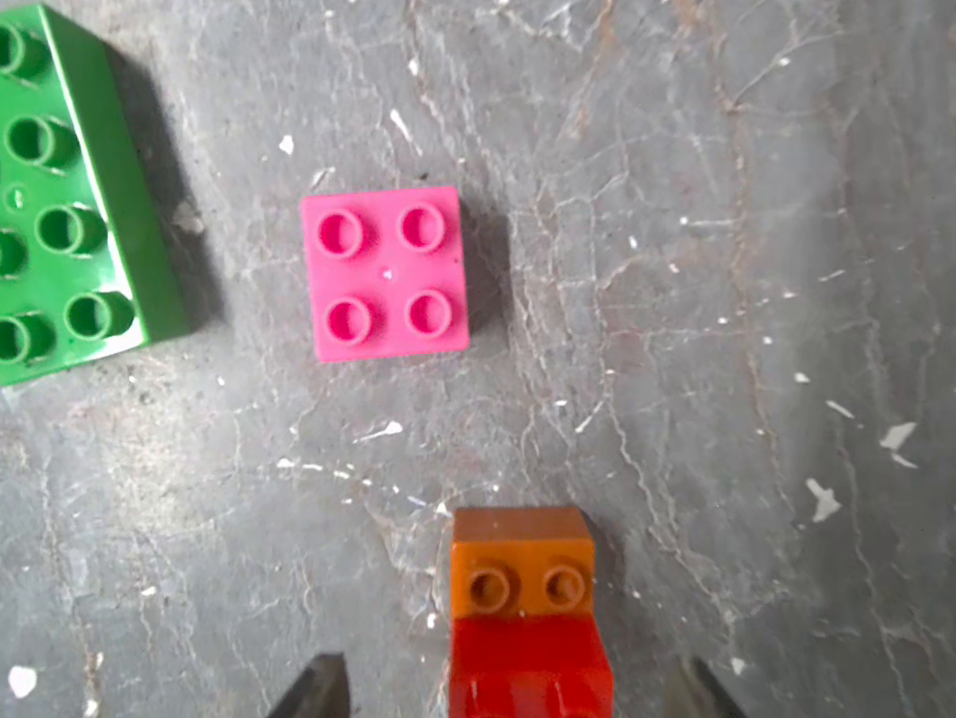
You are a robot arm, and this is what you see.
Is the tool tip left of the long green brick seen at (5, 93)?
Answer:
no
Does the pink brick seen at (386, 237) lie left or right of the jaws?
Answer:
left
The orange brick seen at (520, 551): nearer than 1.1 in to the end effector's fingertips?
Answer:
no
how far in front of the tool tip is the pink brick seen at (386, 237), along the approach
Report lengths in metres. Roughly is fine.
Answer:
0.06 m
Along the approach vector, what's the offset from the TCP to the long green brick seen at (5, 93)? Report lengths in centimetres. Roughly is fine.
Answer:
6 cm
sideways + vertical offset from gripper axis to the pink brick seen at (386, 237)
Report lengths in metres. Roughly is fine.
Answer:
left: 0.03 m and up: 0.05 m
